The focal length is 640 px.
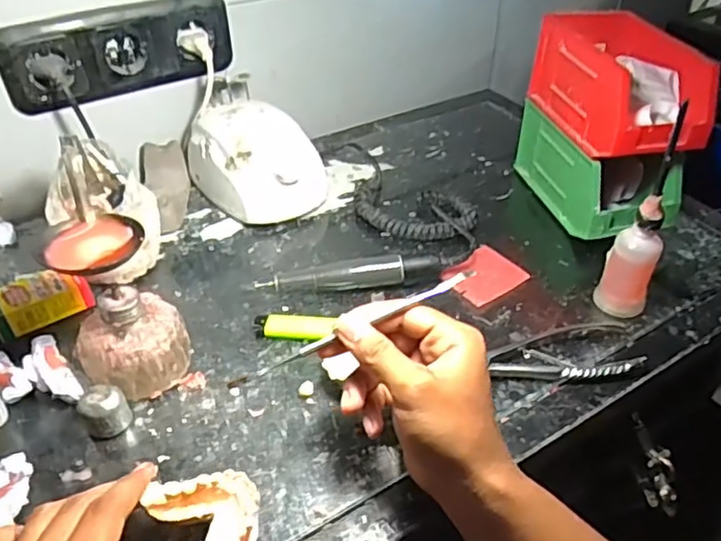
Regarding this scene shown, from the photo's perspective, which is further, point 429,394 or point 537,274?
point 537,274

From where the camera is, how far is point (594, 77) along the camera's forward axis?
56.5cm

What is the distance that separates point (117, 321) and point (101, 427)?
7.4 centimetres

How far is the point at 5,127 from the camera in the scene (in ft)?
2.060

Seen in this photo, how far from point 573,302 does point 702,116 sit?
197 millimetres

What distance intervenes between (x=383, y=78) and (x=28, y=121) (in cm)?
42.2

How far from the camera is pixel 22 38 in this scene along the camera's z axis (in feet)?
1.952

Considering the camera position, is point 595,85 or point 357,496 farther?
point 595,85

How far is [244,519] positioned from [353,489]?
8.0cm

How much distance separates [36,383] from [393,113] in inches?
22.51

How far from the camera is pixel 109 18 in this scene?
0.622 metres

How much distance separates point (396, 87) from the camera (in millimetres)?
867

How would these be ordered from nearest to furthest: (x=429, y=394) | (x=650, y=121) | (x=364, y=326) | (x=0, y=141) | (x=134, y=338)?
(x=429, y=394) < (x=364, y=326) < (x=134, y=338) < (x=650, y=121) < (x=0, y=141)

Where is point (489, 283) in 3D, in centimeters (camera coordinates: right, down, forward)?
(11.7, 1.2, 57.0)

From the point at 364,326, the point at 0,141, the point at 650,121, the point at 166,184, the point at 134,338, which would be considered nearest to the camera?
the point at 364,326

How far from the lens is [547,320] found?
539mm

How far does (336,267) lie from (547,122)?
10.67 inches

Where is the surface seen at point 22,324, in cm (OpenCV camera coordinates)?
(-26.9, 4.4, 52.5)

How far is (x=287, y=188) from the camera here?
64.0cm

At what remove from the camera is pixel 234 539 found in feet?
1.172

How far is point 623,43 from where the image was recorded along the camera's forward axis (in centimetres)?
63.9

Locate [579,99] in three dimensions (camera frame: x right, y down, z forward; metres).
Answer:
(0.205, -0.158, 0.592)

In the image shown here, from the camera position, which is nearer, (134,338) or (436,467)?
(436,467)
